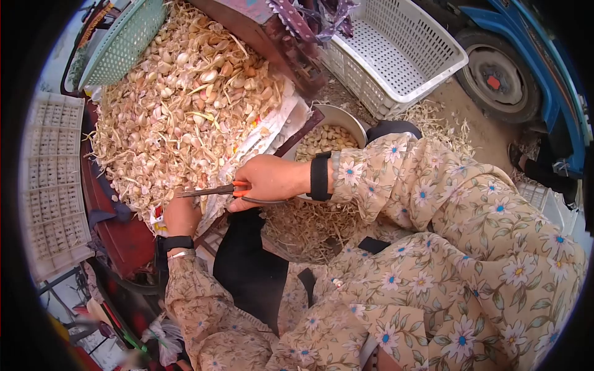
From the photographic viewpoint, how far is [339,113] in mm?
491

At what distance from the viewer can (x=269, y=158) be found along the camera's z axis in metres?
0.26

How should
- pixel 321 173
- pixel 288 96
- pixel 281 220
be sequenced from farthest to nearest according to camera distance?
pixel 281 220 → pixel 288 96 → pixel 321 173

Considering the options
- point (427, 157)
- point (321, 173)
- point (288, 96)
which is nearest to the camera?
point (427, 157)

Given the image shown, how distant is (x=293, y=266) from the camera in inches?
15.72

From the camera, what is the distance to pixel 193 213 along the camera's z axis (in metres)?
0.32

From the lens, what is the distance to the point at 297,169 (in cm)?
24.6

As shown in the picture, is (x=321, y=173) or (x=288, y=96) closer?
(x=321, y=173)

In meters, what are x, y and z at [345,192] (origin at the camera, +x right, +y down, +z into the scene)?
(0.046, 0.004, 0.234)

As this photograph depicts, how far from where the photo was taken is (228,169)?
0.35 meters

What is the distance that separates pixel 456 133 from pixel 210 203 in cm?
93.8

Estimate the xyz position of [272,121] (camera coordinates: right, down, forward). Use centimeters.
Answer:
(-6.3, -12.1, 32.3)

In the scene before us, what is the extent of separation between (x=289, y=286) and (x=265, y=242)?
40.7cm

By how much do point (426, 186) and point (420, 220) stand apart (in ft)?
0.13

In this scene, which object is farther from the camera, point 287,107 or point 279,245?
point 279,245

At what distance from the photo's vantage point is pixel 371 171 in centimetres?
21.3

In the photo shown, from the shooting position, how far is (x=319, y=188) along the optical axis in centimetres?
24.3

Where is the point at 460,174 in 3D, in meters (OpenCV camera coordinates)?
(0.157, -0.015, 0.149)

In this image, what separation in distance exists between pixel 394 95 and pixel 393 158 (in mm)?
297

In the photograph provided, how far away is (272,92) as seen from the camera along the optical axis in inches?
12.57

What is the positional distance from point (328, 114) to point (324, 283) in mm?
447

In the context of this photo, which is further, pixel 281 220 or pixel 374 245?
pixel 281 220

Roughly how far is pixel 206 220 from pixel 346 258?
318 mm
